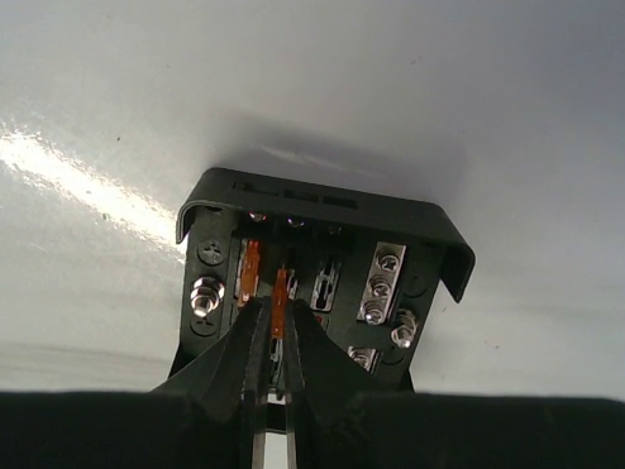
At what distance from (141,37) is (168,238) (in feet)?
0.223

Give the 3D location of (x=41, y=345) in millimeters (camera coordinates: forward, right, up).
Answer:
(200, -114, -47)

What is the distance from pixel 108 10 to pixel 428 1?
3.72 inches

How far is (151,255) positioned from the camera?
7.15 inches

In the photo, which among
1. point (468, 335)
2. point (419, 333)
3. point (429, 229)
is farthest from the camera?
point (468, 335)

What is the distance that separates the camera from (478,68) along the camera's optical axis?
0.155m

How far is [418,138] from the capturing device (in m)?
0.164

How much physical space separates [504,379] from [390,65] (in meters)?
0.137

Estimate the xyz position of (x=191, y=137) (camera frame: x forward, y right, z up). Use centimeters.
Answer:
(16.3, -4.0, 3.2)

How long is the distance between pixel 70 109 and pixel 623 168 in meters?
0.183

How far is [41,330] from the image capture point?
7.72 inches

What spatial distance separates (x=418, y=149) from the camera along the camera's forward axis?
0.166 m

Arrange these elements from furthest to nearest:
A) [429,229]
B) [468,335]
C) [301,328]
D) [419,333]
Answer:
[468,335] > [419,333] > [429,229] > [301,328]

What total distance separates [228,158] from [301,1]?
5.3 centimetres

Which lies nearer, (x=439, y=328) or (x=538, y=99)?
(x=538, y=99)

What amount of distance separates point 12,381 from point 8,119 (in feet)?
0.386

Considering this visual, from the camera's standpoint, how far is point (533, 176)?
0.170m

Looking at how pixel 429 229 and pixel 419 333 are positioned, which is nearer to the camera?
pixel 429 229

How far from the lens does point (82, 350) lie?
20.1cm

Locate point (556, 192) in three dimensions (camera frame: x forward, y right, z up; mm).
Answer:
(173, 83, 14)

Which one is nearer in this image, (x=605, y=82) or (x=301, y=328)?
(x=301, y=328)

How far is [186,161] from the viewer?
0.166 m

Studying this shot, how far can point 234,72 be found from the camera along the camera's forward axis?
15.4 cm
